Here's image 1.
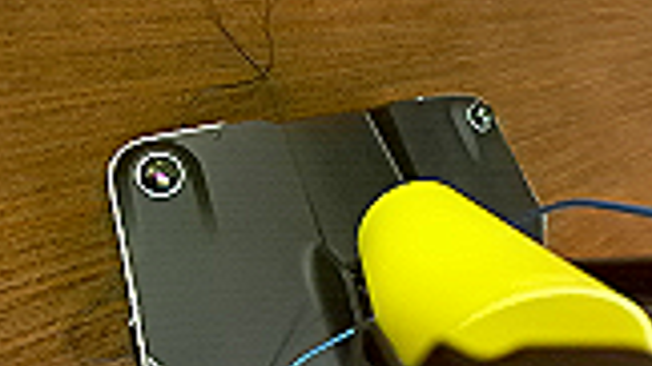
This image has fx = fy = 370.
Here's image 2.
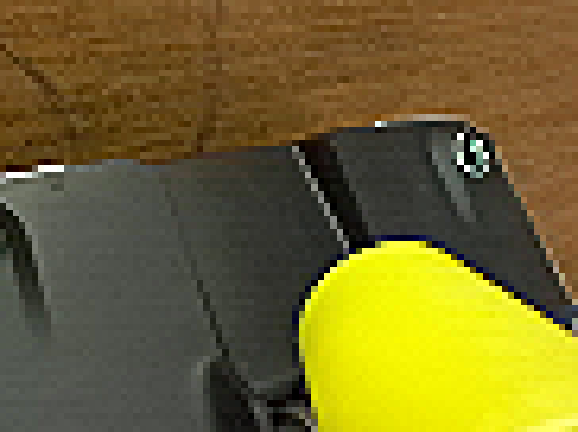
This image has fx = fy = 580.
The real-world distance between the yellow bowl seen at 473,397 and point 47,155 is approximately 28.2 inches.
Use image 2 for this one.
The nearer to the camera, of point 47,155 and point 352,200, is point 352,200.
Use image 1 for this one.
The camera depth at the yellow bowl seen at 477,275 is 5.2 inches.
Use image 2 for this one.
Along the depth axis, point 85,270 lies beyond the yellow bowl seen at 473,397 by 12.7 inches.
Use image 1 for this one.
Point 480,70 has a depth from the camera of 41.5 inches.
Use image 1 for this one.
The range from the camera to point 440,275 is 5.5 inches.
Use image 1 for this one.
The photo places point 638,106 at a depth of 52.3 inches.
